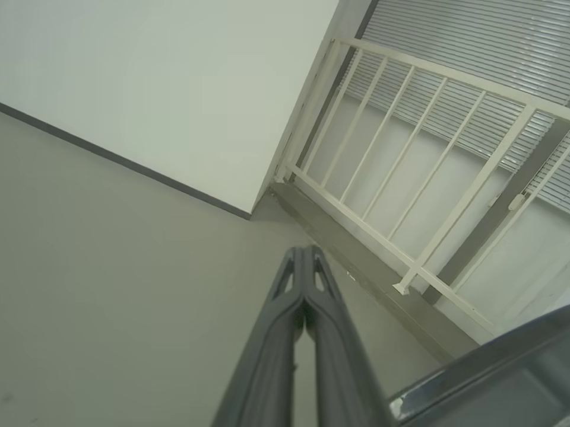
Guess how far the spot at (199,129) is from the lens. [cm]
about 130.8 centimetres
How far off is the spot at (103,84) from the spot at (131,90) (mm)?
about 123 millimetres
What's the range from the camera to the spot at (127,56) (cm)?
about 121.2 centimetres
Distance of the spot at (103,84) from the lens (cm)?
about 126.3 centimetres
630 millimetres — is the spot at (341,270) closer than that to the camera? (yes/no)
no
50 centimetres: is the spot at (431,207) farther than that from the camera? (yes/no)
yes
